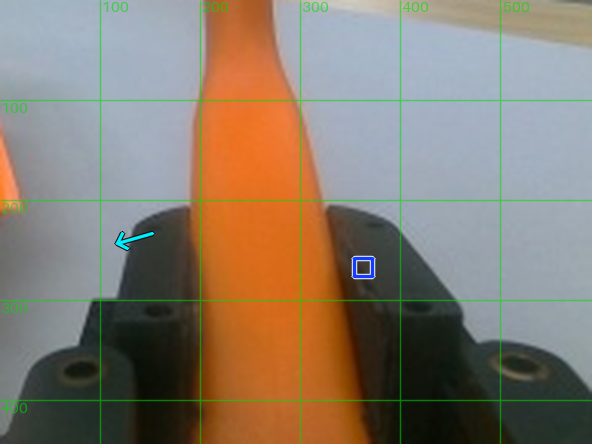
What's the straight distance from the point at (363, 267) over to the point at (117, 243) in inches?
7.1 in

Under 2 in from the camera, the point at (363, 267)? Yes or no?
no

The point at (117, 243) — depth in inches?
9.9 in

